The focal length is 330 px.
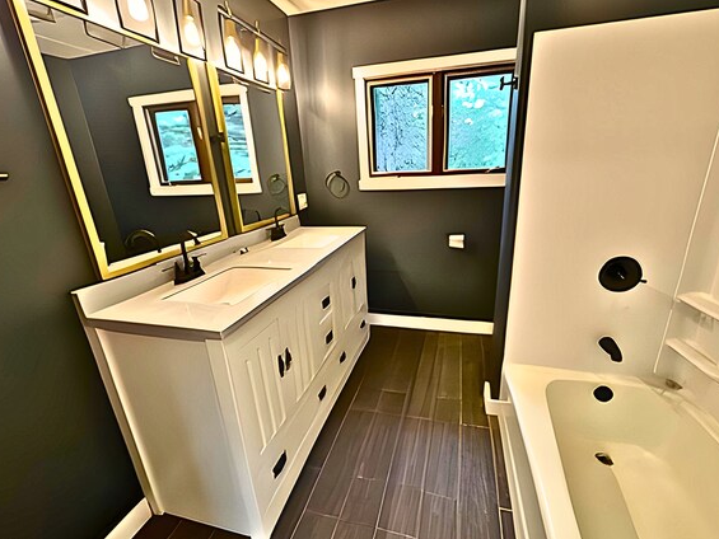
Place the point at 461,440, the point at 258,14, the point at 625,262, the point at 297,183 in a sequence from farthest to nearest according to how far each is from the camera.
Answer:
the point at 297,183
the point at 258,14
the point at 461,440
the point at 625,262

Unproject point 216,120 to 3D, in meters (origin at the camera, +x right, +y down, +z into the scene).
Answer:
(-0.77, -0.81, 1.82)

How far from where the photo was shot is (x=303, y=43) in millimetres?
2494

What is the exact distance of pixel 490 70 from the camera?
218 centimetres

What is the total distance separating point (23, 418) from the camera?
3.47ft

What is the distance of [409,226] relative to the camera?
2646 millimetres

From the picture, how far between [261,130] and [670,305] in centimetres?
242

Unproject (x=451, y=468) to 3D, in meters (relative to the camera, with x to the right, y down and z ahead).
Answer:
(0.44, 0.95, 1.55)

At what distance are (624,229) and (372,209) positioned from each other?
67.1 inches

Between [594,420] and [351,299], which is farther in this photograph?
[351,299]

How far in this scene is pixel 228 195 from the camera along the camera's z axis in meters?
1.91

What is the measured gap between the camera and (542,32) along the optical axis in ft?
4.12

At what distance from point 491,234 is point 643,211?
115 centimetres

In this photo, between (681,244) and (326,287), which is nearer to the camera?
(681,244)

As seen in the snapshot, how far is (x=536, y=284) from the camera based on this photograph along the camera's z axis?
1541mm

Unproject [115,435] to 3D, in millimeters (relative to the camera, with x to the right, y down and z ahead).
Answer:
(-953, 650, 1325)

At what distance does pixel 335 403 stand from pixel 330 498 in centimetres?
59

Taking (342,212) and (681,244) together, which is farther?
(342,212)

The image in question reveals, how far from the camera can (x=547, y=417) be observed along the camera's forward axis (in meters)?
1.27

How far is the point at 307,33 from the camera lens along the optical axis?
2.46m

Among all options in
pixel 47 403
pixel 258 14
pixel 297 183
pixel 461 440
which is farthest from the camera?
pixel 297 183

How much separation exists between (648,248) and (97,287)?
7.08 ft

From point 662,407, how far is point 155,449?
2090mm
